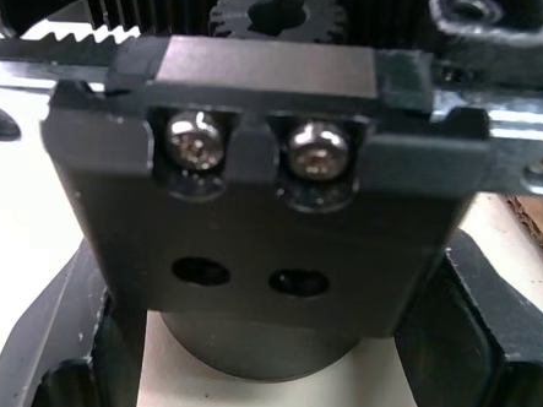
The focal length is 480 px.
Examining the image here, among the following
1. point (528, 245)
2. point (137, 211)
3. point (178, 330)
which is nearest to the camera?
point (137, 211)

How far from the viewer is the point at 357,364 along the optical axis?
93mm

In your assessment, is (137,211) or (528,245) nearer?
(137,211)

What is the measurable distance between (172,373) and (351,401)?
0.108 feet

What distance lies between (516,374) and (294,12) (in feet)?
0.17

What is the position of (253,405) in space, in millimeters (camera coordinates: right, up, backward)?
(-4, -36, -88)

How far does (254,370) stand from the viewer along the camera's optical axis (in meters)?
0.09

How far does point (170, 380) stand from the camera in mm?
89

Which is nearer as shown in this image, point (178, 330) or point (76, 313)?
point (76, 313)

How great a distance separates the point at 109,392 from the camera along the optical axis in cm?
6.2

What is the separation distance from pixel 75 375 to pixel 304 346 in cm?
3.4

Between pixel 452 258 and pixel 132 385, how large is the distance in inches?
1.99

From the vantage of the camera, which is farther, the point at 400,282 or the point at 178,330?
the point at 178,330

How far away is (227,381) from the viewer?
90 millimetres

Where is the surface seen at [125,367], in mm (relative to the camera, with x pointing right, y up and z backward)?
(-21, -24, -69)

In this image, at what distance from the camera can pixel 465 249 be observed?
0.243 feet

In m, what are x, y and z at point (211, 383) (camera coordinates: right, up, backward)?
(-0.011, -0.033, -0.090)

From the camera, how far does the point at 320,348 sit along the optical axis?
8.1 cm

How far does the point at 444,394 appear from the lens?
70mm

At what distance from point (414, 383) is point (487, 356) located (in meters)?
0.02

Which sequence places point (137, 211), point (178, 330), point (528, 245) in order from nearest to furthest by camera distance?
point (137, 211), point (178, 330), point (528, 245)

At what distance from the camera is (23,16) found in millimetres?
51

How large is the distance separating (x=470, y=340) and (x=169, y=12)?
0.06 metres
